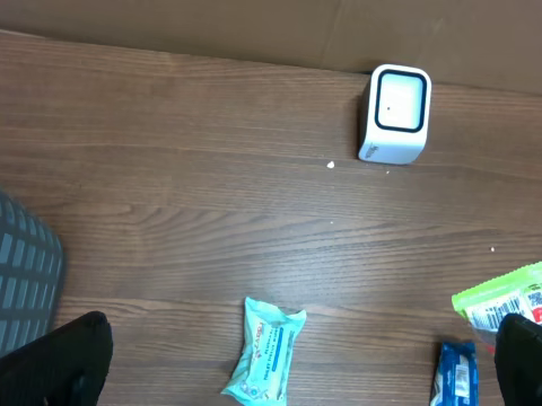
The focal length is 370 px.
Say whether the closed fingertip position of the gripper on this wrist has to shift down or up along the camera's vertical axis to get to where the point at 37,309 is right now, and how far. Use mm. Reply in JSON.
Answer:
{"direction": "down", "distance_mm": 77}

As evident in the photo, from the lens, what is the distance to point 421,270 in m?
0.510

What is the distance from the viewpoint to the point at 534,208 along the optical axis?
55.1 centimetres

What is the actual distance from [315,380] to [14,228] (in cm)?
36.8

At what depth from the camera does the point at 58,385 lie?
79 millimetres

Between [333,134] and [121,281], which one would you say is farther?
[333,134]

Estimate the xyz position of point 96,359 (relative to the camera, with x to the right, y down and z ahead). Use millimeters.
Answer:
(-42, 38, 92)

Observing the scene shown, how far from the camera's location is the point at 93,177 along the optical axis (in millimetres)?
521

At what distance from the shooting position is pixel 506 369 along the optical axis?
0.078 metres

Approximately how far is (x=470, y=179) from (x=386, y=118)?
183 millimetres

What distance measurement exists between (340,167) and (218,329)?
286 millimetres

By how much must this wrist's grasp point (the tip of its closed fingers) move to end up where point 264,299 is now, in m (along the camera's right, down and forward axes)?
(-0.014, 0.093, 0.392)

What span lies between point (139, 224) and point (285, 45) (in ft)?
1.120

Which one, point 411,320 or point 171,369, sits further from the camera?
point 411,320

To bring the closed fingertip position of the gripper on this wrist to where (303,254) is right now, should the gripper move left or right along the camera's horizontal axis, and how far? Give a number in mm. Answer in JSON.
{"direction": "right", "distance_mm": 39}

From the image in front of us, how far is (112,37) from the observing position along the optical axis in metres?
0.576

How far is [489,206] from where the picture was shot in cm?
54.6

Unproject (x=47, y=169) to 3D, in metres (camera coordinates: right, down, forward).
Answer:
(-0.302, -0.046, 0.520)

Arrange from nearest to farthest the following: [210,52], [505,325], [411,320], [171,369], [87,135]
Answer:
[505,325] < [171,369] < [411,320] < [87,135] < [210,52]

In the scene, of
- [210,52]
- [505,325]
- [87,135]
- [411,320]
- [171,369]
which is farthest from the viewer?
[210,52]

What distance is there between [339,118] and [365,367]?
36.4cm

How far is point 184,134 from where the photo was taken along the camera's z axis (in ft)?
1.802

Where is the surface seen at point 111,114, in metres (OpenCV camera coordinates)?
(-0.231, -0.129, 0.551)

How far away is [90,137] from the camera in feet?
1.767

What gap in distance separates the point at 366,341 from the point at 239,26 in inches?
18.80

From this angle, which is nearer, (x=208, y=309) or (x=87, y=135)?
(x=208, y=309)

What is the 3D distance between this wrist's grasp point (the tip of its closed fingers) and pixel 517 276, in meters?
0.208
